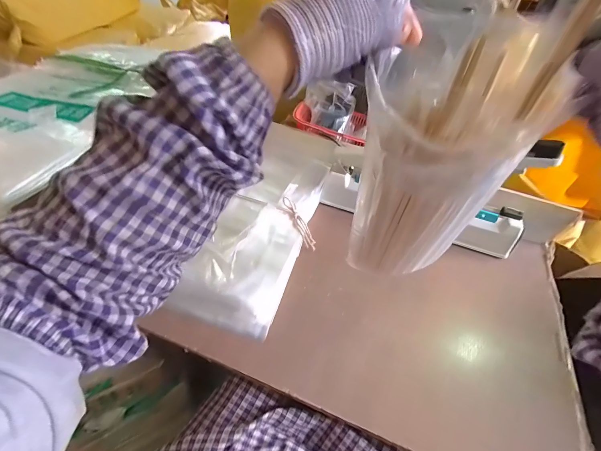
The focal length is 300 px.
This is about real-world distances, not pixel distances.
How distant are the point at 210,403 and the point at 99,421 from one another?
1.232 feet

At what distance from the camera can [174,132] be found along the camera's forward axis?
0.18 m

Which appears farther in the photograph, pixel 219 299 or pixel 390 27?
pixel 219 299

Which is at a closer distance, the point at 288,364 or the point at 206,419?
the point at 206,419

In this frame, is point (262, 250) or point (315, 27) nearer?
point (315, 27)

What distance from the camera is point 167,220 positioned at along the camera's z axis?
0.672 ft

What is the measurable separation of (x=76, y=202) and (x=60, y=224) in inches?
0.79

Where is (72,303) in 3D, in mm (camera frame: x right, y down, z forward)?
(-138, 47, 181)

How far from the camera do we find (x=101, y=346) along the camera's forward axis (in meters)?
0.20

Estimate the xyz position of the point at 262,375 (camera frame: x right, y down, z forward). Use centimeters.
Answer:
(-6.5, 26.1, 52.1)

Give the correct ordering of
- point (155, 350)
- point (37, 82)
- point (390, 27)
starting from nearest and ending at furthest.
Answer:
point (390, 27) < point (155, 350) < point (37, 82)

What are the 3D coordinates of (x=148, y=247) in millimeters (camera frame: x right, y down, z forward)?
(-103, 15, 202)

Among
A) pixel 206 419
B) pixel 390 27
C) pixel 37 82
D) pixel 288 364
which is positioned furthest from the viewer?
pixel 37 82

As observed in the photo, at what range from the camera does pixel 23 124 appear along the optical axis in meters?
0.64

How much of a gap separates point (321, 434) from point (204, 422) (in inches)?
7.11

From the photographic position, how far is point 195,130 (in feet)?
0.61

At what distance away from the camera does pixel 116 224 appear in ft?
0.62

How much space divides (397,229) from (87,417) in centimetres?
75.2

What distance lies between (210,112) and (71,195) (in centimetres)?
9.8

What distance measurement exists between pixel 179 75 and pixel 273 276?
392 mm

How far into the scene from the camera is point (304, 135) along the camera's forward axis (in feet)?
2.46

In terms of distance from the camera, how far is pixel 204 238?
0.23m

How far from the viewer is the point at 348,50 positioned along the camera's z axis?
0.19 metres
